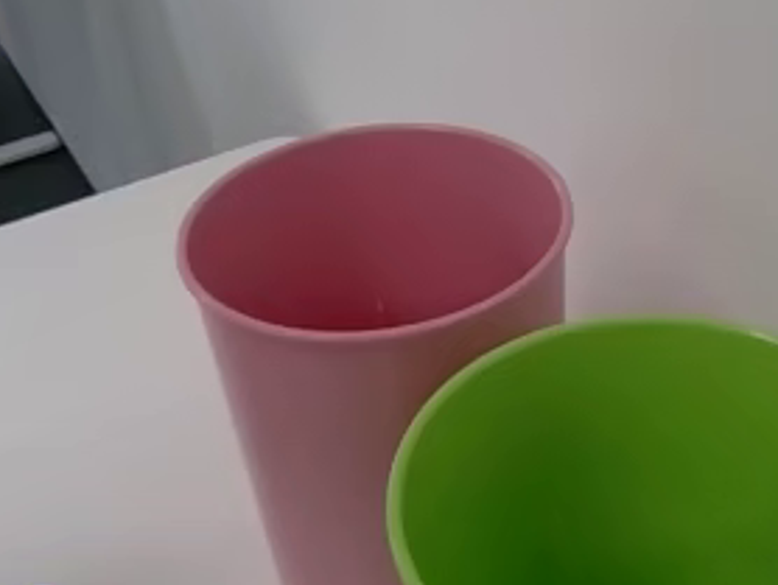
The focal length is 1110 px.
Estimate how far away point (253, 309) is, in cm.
52.8
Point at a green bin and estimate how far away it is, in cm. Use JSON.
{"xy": [552, 536], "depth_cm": 43.6}
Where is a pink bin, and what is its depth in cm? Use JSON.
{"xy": [326, 300], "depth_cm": 56.5}
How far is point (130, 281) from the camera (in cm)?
82.5
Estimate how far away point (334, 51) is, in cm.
90.7
